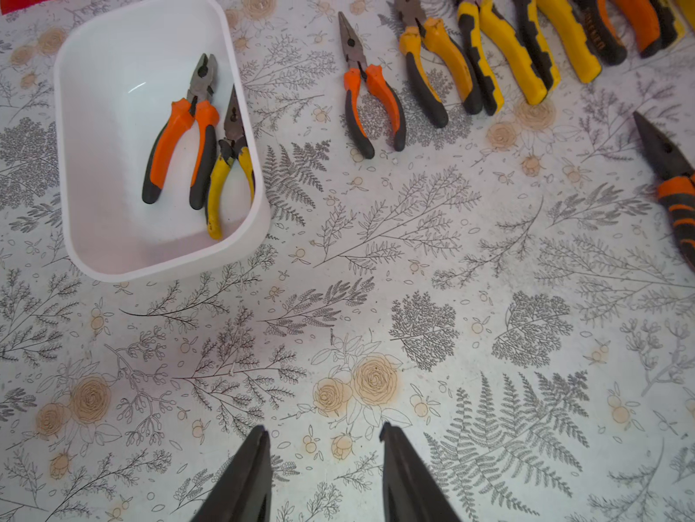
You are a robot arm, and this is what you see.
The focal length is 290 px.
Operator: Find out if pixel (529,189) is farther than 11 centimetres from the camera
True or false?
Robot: True
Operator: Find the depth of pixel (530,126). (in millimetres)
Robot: 286 millimetres
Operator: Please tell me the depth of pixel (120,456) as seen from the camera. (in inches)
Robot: 9.3 inches
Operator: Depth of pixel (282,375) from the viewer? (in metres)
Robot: 0.246 metres
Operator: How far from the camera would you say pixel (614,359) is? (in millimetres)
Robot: 240 millimetres
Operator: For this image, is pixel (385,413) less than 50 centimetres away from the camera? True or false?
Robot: True
